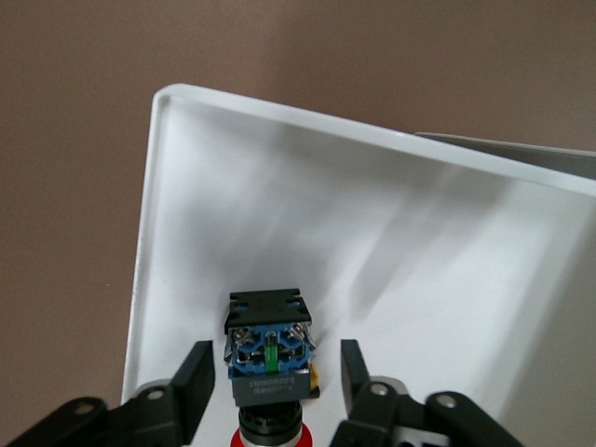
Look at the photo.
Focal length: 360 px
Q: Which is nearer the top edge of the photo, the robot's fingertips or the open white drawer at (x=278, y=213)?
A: The open white drawer at (x=278, y=213) is nearer the top of the photo than the robot's fingertips.
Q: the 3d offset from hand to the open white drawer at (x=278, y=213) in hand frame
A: Travel 0.1 in to the right, 2.5 in up and 0.2 in forward.
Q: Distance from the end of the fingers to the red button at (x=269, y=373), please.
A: The gap is 0.6 in.
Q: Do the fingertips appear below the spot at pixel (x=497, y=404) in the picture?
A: No.
